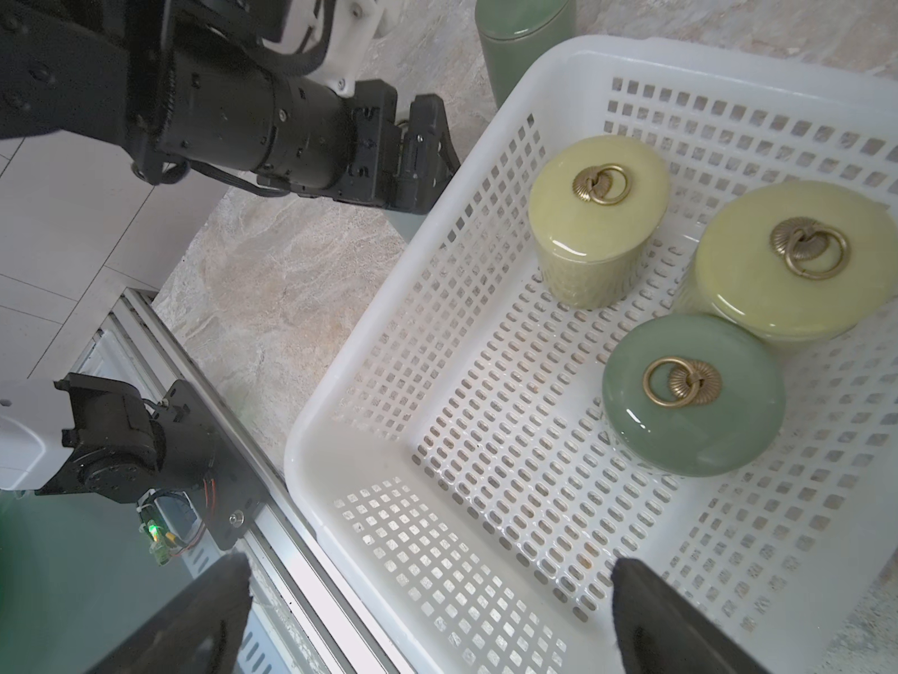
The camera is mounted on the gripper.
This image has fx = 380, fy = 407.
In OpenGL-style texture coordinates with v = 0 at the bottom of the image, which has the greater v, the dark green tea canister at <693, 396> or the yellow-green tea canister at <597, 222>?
the yellow-green tea canister

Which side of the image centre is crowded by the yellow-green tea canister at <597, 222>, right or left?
right

